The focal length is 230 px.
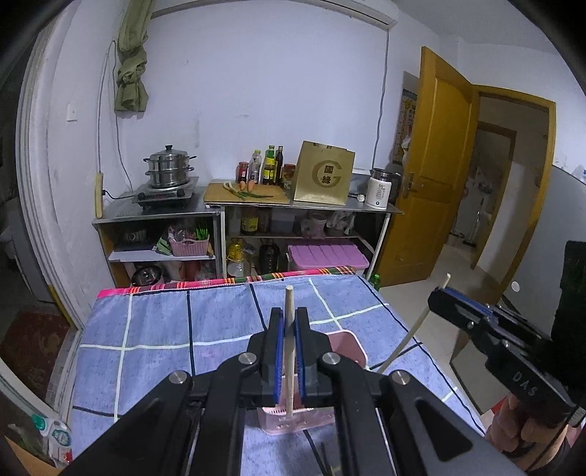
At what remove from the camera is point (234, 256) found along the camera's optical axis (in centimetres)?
148.8

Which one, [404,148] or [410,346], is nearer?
[410,346]

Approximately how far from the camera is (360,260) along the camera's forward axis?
1.518 meters

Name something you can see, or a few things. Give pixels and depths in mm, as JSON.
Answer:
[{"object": "gold paper bag", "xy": [324, 178], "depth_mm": 1114}, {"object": "steamer pot", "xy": [169, 170], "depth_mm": 1003}, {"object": "blue checked tablecloth", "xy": [158, 330], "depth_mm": 407}, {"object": "yellow door", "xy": [440, 165], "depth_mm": 1305}, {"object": "pink divided utensil holder", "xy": [351, 344], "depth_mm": 307}, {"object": "white kettle", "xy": [381, 189], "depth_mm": 1217}]

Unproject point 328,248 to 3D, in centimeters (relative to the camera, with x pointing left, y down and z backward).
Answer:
(-26.8, -5.3, -159.1)

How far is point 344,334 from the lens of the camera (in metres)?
0.316

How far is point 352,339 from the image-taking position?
30.7cm

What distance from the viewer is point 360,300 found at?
1.909ft

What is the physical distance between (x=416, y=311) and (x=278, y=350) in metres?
1.864

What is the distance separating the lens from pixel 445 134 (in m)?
1.168

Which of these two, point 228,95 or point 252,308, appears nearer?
point 252,308

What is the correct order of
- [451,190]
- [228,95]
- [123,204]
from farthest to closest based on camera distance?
[451,190], [228,95], [123,204]

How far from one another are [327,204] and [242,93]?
909mm

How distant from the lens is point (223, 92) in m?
1.100

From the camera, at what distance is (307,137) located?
139.2cm

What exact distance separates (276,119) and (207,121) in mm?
455

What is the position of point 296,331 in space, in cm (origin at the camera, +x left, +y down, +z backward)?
(-0.3, 3.5, -10.0)

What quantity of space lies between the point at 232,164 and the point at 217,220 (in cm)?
52.2
